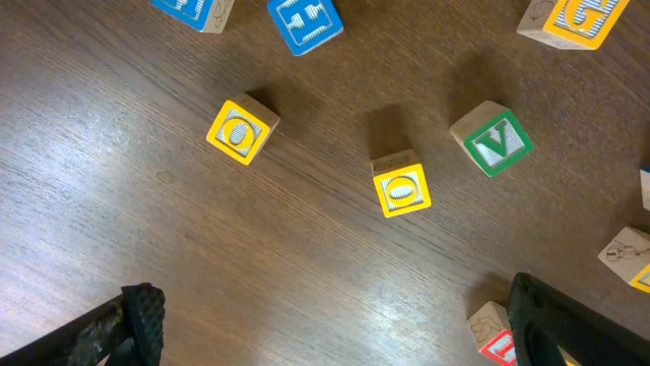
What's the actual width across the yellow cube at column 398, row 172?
approximately 0.030 meters
